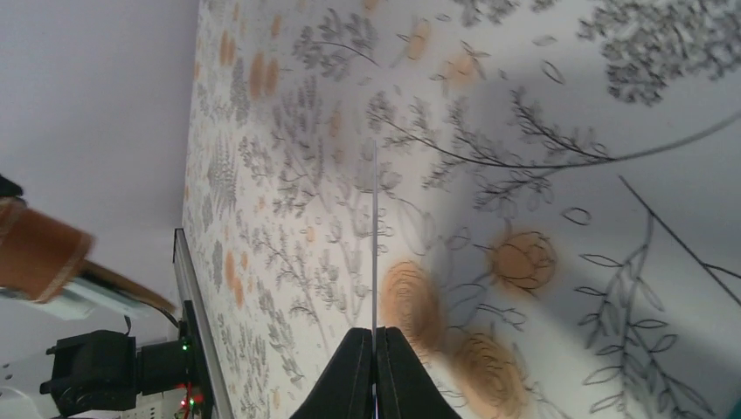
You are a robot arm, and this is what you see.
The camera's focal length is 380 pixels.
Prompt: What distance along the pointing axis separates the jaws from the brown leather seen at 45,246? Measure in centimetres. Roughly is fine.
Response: 1

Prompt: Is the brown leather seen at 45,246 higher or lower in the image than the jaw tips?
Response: higher

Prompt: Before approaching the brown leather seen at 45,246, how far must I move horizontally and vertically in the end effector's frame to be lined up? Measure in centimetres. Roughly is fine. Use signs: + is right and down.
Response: -9, -2

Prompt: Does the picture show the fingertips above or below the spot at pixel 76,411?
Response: above

